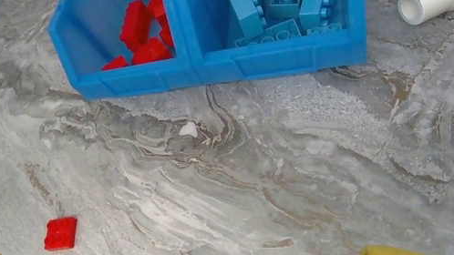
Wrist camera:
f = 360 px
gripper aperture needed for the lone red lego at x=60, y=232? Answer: 3.2 cm
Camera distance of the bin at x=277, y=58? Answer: 32.2 cm
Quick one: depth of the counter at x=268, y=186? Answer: 31.6 cm
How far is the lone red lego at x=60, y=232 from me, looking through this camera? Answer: 37.2 cm
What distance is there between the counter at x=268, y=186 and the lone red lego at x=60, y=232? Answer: 21.9 cm
